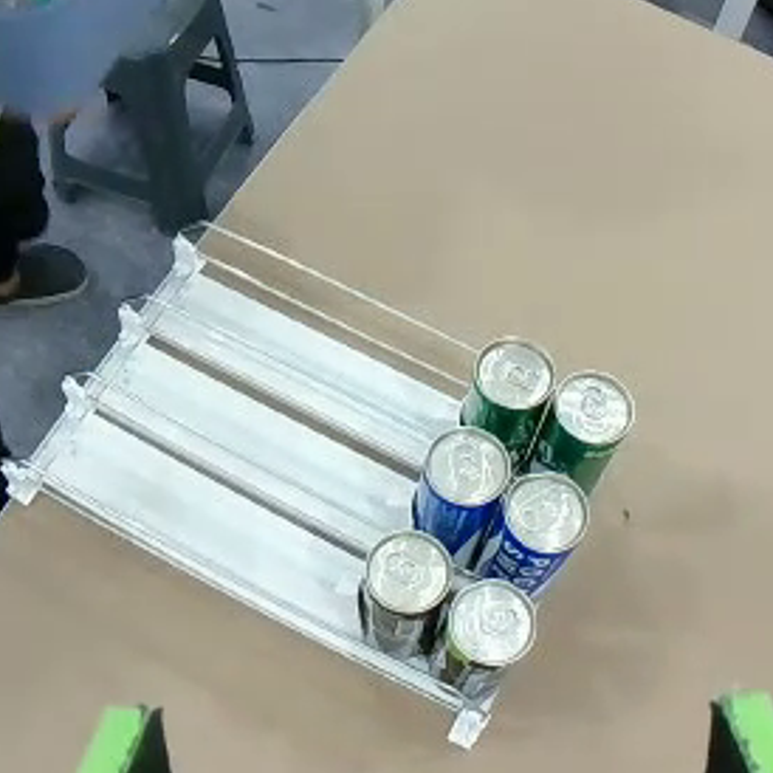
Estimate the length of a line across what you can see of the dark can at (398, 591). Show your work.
True span ≈ 4.7 cm
Edge pixels: (363, 580), (441, 605)
Span in pixels = √((441 − 363)² + (605 − 580)²) = 82 px
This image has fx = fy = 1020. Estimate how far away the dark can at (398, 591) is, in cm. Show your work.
Depth = focal length × true span ÷ span in pixels = 1020 × 4.7 ÷ 82 = 58.5 cm
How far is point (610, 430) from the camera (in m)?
0.627
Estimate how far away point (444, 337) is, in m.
0.808
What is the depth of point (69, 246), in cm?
186.0
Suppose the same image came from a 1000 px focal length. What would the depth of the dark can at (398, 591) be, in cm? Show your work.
Depth = focal length × true span ÷ span in pixels = 1000 × 4.7 ÷ 82 = 57.3 cm
